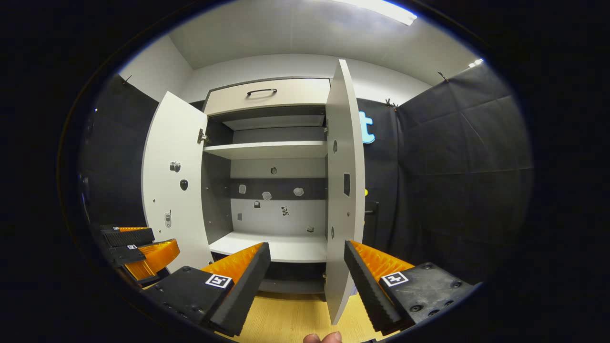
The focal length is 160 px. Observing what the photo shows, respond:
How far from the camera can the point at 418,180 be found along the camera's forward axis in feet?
2.42

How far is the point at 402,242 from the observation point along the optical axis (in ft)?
2.53

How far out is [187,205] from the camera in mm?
375

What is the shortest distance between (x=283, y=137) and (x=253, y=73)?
2.809 ft

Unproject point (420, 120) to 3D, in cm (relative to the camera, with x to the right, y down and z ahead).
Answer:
(73.7, -40.1, 71.5)

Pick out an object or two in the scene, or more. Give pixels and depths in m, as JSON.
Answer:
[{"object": "shoe cabinet", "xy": [271, 150], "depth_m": 0.538}]

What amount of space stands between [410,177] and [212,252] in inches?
45.14

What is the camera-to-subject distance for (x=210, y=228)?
1.647 feet

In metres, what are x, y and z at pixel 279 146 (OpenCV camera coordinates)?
(-0.086, -0.106, 0.491)

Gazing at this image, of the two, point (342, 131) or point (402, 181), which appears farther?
point (402, 181)

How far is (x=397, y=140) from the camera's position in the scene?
0.91 m

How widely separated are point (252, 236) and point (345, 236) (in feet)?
1.85

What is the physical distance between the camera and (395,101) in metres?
0.97

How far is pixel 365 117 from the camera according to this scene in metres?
0.91

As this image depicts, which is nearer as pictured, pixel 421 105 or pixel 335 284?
pixel 335 284

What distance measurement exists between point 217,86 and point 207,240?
1297mm

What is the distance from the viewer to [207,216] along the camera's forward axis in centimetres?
49.0

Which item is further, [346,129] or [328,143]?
[328,143]
